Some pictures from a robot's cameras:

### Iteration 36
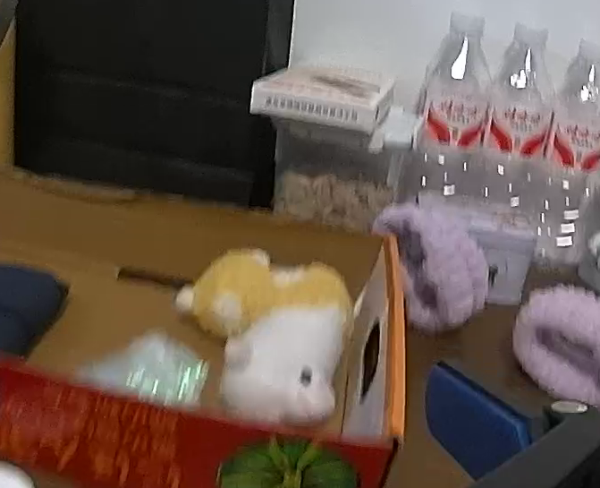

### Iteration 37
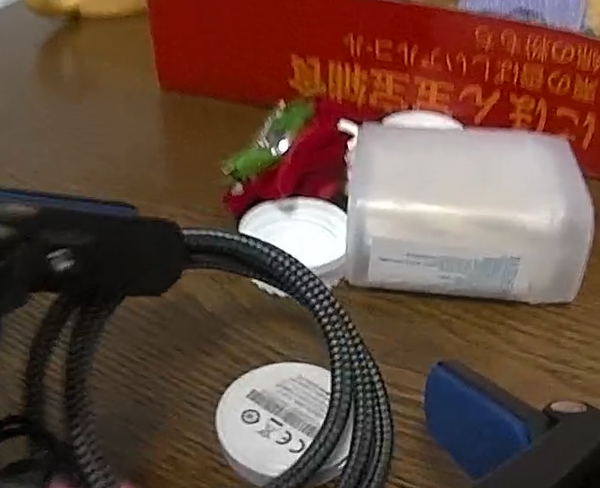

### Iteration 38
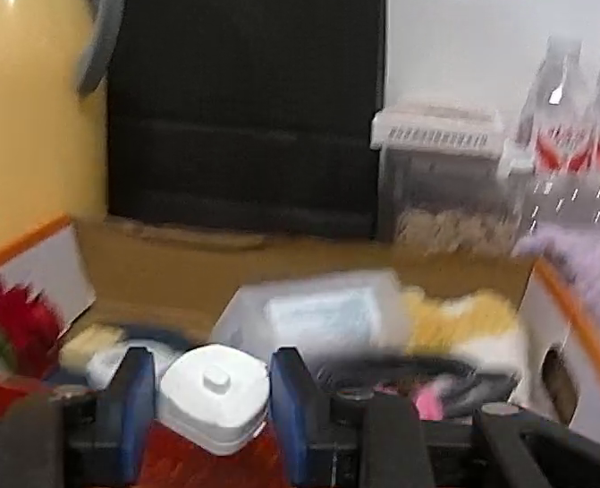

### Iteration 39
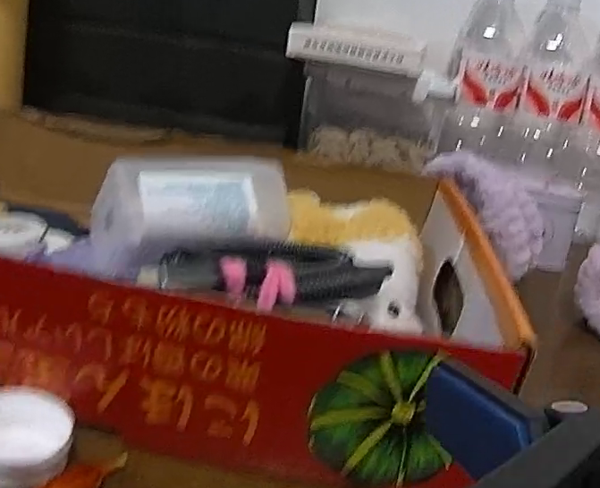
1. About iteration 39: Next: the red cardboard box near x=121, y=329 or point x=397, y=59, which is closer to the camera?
The closer one is the red cardboard box near x=121, y=329.
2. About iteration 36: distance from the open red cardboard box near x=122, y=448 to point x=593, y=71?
Roughly 523 mm in a straight line.
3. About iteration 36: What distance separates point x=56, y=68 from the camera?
Its depth is about 573 mm.
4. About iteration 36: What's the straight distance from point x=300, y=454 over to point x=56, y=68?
Just about 460 mm.
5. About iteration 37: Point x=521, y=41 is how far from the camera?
The depth is 272 mm.
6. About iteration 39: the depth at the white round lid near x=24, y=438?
The white round lid near x=24, y=438 sits about 203 mm away.
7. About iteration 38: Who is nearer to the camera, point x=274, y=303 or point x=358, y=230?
Pretty sure it's point x=274, y=303.
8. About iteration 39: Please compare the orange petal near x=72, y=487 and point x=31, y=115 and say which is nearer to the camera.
It looks like the orange petal near x=72, y=487 is nearer.
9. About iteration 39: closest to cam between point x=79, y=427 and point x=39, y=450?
Point x=39, y=450, I think.
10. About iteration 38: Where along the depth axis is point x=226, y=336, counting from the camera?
Point x=226, y=336 sits about 329 mm away.
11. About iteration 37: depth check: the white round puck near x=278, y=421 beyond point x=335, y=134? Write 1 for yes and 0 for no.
0
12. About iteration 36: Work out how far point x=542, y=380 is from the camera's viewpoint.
Point x=542, y=380 sits about 430 mm away.
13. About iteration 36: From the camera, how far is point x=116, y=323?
It's roughly 433 mm from the lens.
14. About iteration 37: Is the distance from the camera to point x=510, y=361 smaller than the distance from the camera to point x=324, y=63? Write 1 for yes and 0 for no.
1
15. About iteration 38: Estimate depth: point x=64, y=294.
Roughly 426 mm.
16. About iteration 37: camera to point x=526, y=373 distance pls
It's about 205 mm away.
